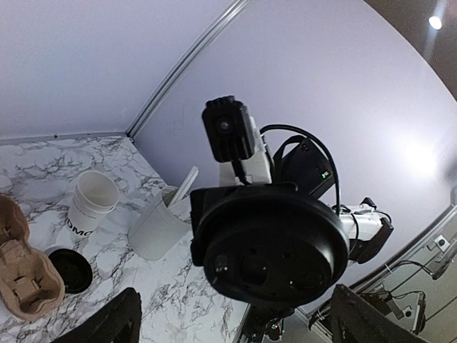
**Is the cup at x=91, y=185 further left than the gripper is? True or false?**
True

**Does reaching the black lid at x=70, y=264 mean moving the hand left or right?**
Left

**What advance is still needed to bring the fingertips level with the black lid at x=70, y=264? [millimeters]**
198 mm

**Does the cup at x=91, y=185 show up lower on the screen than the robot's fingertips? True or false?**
False

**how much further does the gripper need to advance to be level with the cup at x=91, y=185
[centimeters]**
30.7 cm

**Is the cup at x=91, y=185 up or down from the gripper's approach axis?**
Down

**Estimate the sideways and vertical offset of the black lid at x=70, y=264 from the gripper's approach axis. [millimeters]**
Left 306 mm, then down 213 mm

